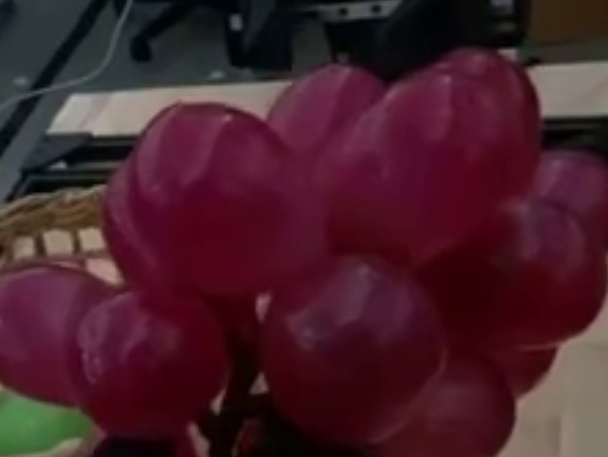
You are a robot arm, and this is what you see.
Distance from camera to the surface at 350,295: does it exceed 4.3 centimetres?
=> Yes.
Find the distance between the surface at 191,367 and the camera. [centimeters] Roughly is fine. Spell it out.
=> Nine centimetres.
If I drew a straight line from the surface at 125,213 to the surface at 273,331, how long would it be, in centimeters? Roughly is fine. Spell it out.
=> Two centimetres.
Depth of the surface at 273,331 from the viewer, in centimeters? Roughly is fine. Spell it out.
=> Nine centimetres.
So how far is the surface at 191,367 from the surface at 438,290, in centimeters? Roughly is fine. Spell it out.
=> Three centimetres.
Give me the depth of the surface at 125,213. [centimeters] Roughly is fine. Spell it out.
=> Ten centimetres.
What's the length of the vector from the surface at 378,348 to the surface at 383,268, in centimeters? Roughly is fine. Spell it out.
=> One centimetre.
